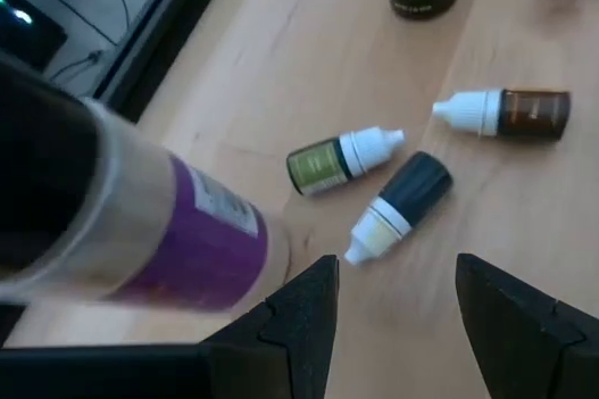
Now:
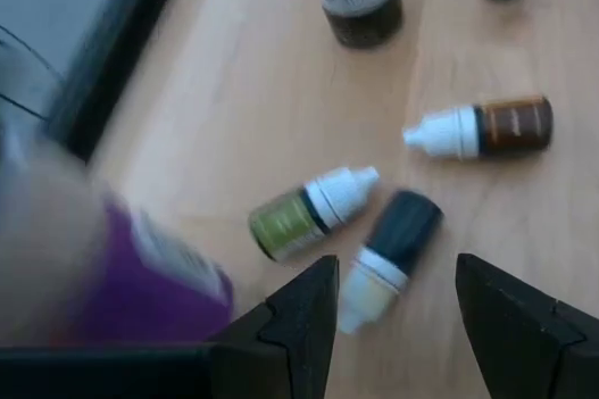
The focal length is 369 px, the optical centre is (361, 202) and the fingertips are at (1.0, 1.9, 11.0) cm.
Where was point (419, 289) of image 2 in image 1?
[419, 241]
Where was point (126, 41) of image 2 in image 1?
out of view
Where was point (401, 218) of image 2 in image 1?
[415, 178]
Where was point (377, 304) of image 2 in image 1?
[382, 245]
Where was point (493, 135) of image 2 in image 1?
[512, 119]
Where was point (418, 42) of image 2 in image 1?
[467, 20]
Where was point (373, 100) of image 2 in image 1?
[414, 70]
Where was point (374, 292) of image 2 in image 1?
[381, 234]
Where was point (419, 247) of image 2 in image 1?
[426, 204]
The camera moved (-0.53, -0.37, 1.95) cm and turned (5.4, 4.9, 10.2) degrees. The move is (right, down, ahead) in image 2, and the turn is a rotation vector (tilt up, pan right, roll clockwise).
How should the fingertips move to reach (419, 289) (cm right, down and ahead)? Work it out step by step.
Same point in image 1: (419, 241)
Lens distortion: small
Corrected for the turn = (419, 241) rotated by (-5.4, -4.9, -10.2) degrees = (397, 268)
Parallax in x = 397 - 419 = -22 px
Pixels from centre = 397 - 361 = 36 px
Depth = (focal length * move right - pixels from centre * move ahead) / parallax = (369 * (-0.53) - 36 * 1.95) / (-22) = (-195.57 - 70.2) / (-22) = -265.77 / (-22) = 12.1 cm
Right of the camera = (x - centre x) * depth / focal length = (419 - 361) * 12.1 / 369 = 1.9 cm
Down from the camera = (y - centre y) * depth / focal length = (289 - 202) * 12.1 / 369 = 2.9 cm
From the fingertips = (right, down, depth) - fingertips = (1.9, 2.9, 12.1) - (1.0, 1.9, 11.0) = (0.9, 1.0, 1.1) cm
Between the fingers? maybe
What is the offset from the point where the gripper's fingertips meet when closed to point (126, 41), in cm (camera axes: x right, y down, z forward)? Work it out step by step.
Same point in image 1: out of view, so can't triangulate
Estimated depth: about 20.3 cm
Right of the camera: about -13.1 cm
Down from the camera: about -9.0 cm
From the fingertips = (right, down, depth) - fingertips = (-13.1, -9.0, 20.3) - (1.0, 1.9, 11.0) = (-14.1, -10.9, 9.3) cm
Between the fingers? no
